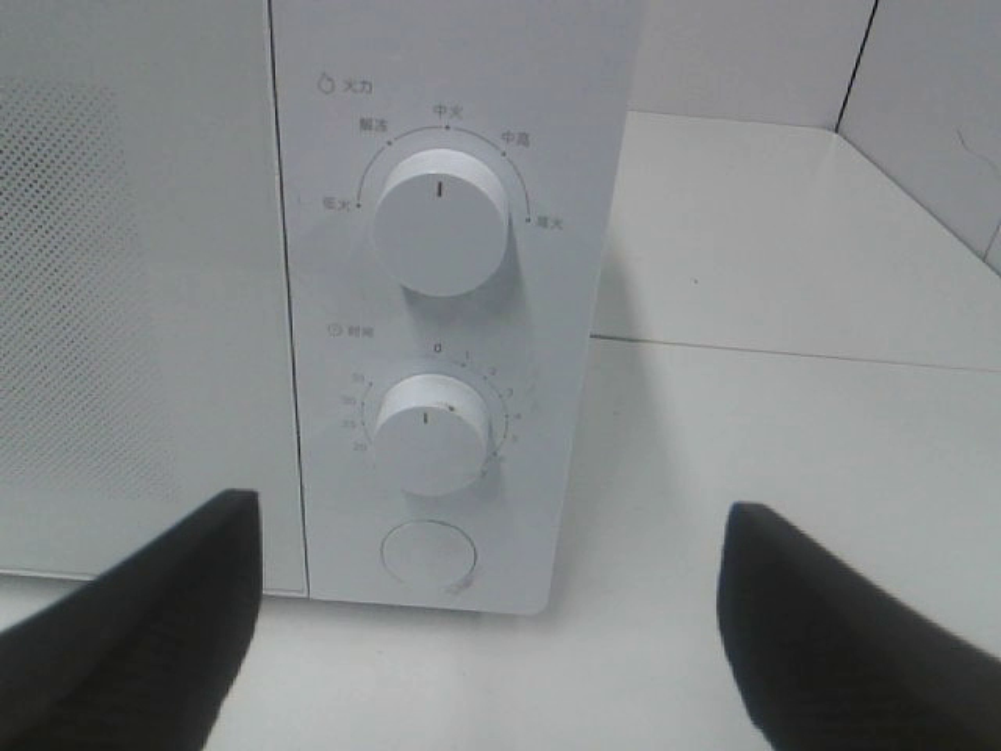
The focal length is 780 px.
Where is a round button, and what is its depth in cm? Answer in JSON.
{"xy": [430, 554], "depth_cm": 29.1}
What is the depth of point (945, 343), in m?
0.567
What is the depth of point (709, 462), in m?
0.427
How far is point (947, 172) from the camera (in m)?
0.767
